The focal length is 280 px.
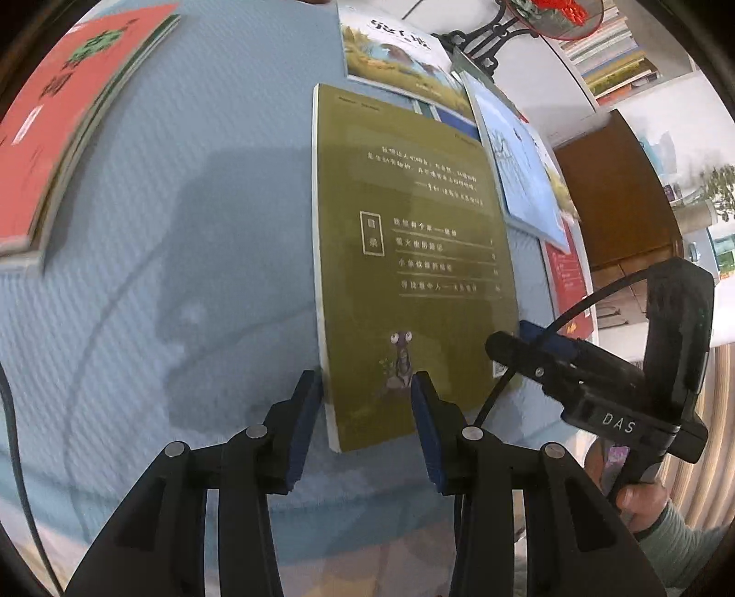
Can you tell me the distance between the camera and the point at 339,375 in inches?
5.00

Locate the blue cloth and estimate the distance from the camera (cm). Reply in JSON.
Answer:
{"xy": [183, 229], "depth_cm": 10.2}

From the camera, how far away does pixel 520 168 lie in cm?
24.8

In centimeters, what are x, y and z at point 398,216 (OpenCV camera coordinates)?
(2.0, -5.2, 15.9)

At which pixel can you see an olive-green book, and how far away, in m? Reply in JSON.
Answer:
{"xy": [413, 256], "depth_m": 0.160}

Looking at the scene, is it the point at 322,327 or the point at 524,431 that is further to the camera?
the point at 524,431

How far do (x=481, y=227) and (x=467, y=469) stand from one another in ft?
0.595

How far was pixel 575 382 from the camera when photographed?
0.396 ft

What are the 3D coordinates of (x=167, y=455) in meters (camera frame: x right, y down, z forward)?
(-0.058, 0.044, 0.059)

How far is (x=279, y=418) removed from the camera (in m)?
0.085

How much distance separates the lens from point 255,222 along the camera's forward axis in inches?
4.74

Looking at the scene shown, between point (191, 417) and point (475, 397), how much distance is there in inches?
6.51

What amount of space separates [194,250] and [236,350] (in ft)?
0.154

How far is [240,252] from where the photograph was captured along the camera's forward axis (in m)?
0.115

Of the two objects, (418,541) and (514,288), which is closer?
(418,541)

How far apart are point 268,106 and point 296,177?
5.8cm

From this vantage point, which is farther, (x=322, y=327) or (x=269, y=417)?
(x=322, y=327)

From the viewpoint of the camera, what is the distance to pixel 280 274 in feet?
0.403

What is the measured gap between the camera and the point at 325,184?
0.140 metres
